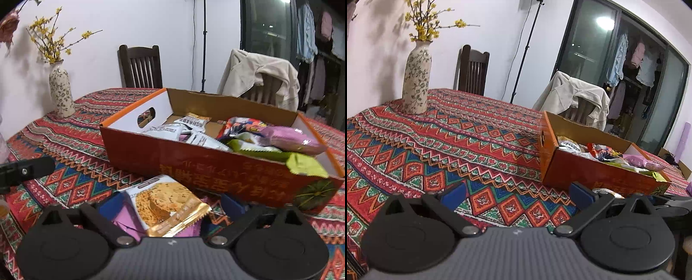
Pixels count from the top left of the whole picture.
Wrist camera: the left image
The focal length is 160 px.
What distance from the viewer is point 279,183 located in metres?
0.141

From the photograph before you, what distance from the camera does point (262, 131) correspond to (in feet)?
0.665

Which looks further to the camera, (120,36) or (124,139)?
(120,36)

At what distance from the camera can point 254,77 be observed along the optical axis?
0.881 m

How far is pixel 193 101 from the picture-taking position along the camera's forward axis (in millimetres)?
361

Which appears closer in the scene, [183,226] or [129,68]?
[183,226]

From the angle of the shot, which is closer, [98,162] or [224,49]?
[98,162]

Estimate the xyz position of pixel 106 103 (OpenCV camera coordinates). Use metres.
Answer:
(-0.236, -0.185, 0.513)

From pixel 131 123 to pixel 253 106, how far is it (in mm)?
259

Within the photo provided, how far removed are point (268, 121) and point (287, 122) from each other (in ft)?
0.156

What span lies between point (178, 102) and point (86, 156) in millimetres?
241

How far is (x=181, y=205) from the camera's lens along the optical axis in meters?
0.127

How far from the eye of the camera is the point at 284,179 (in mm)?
136

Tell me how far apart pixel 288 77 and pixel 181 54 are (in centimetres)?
99.2

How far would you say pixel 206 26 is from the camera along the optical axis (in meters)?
1.268

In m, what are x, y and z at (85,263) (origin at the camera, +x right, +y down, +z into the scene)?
(-0.028, 0.035, 0.038)

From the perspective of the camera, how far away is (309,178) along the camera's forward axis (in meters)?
0.122
